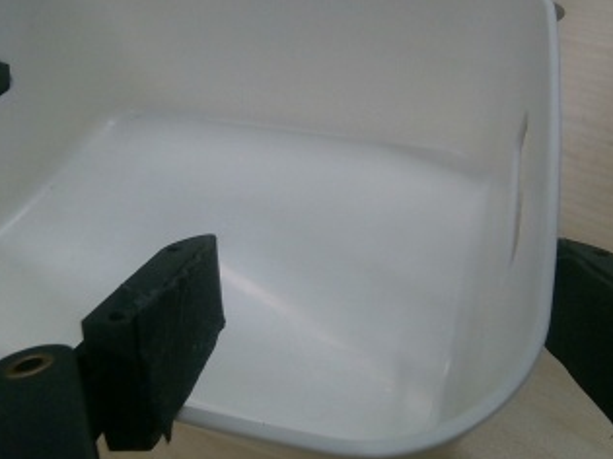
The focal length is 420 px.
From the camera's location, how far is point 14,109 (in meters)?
0.244

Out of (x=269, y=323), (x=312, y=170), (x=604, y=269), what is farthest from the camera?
(x=312, y=170)

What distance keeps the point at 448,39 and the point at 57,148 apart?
0.236 metres

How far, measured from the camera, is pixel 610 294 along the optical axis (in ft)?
0.229

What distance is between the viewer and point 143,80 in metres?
0.279

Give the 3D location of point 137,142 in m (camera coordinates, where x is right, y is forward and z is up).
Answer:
(-0.107, 0.277, 0.055)

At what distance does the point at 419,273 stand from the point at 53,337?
172 millimetres

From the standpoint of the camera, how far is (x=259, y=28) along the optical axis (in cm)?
24.5

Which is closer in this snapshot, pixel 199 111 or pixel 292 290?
pixel 292 290

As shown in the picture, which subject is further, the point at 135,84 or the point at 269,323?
the point at 135,84

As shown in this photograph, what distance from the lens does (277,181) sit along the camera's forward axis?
24.3 cm

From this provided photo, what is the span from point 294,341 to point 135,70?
204 millimetres

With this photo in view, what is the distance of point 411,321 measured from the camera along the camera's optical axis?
0.179m

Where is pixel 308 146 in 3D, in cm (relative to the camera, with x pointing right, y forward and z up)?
(0.2, 25.5, 5.0)

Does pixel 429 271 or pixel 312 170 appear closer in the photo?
pixel 429 271

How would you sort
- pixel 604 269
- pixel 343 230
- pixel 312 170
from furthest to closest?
1. pixel 312 170
2. pixel 343 230
3. pixel 604 269

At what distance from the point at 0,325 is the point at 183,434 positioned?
112 millimetres

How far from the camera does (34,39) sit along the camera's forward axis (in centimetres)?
24.3

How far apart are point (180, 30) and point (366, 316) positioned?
203mm

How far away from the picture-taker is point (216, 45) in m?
0.257

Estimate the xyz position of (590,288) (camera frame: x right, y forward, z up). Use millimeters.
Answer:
(53, 74, -11)

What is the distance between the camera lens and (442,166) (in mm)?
227

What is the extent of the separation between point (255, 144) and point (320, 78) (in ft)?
0.181
